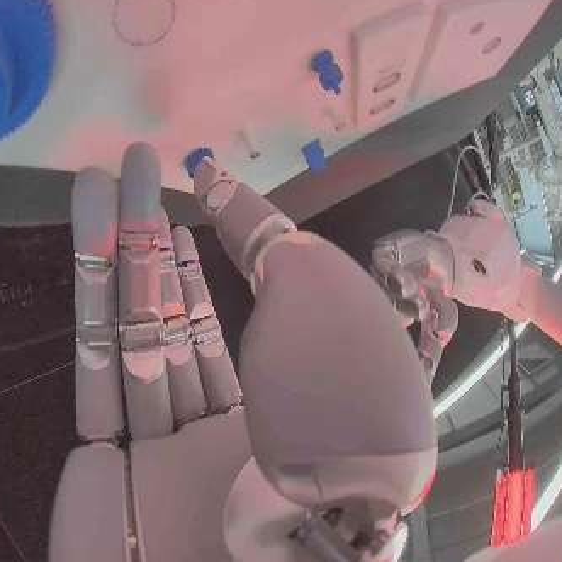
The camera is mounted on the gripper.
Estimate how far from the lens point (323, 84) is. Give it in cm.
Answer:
11.5 cm
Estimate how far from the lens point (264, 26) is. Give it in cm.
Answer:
7.8 cm
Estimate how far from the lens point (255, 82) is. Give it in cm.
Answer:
11.1 cm
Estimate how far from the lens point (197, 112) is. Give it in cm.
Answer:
11.2 cm
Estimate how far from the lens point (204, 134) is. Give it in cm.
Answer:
13.4 cm
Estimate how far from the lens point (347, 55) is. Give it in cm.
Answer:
11.5 cm
